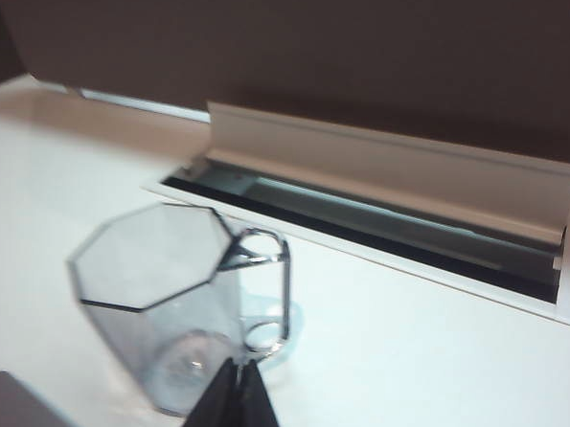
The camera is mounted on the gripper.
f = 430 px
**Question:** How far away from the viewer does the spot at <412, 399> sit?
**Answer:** approximately 0.251 metres

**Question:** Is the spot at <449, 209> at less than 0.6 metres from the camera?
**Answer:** yes

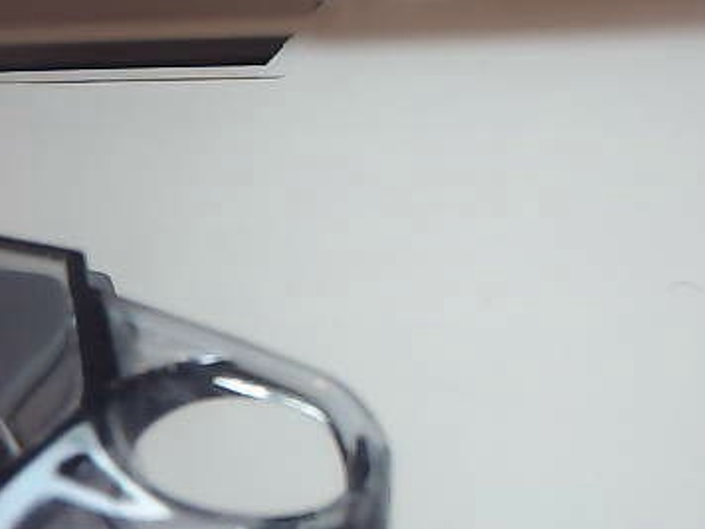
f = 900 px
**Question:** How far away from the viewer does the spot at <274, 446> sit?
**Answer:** approximately 0.233 metres

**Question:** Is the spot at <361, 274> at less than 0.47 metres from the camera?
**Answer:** yes

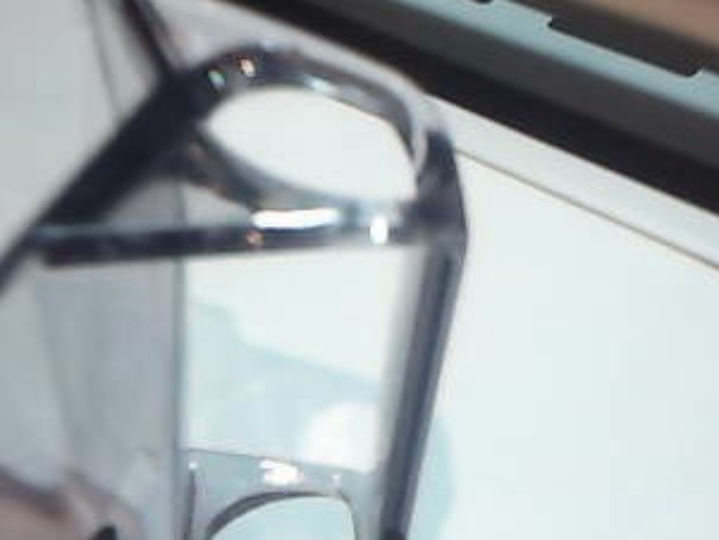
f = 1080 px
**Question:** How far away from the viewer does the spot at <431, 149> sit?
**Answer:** approximately 0.253 metres

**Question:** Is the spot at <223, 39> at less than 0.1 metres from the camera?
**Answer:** no

